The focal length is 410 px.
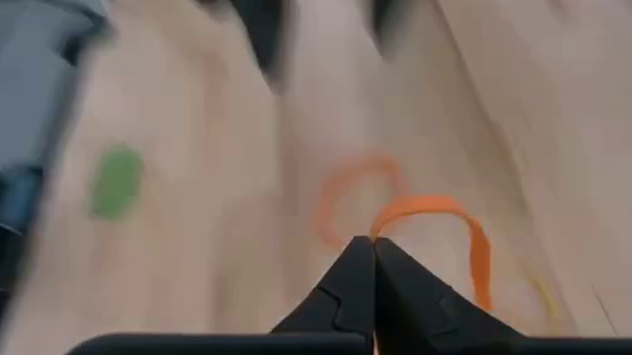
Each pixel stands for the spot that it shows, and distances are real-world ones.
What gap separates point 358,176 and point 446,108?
0.072 m

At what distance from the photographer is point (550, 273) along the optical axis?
19.0cm

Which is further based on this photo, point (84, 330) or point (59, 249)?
point (59, 249)

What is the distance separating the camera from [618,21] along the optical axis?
251 mm

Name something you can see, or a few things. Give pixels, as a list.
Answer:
- orange rubber band (443, 206)

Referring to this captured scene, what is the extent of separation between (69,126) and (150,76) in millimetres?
80

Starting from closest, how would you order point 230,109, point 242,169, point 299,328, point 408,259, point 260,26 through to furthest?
point 299,328 → point 408,259 → point 260,26 → point 242,169 → point 230,109

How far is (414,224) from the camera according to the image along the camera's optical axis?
0.730 ft

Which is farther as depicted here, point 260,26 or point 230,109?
point 230,109

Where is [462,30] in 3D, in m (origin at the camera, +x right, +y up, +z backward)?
(0.105, 0.105, -0.285)

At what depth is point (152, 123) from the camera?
328 mm

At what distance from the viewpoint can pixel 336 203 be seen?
9.60 inches

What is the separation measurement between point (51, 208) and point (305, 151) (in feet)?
0.653

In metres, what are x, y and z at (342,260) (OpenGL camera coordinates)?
(0.006, -0.018, -0.087)

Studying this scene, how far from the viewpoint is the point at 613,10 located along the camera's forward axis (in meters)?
0.257

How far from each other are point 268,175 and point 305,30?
13.6 cm

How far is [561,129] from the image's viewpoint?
8.87 inches

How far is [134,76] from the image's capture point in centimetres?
36.6
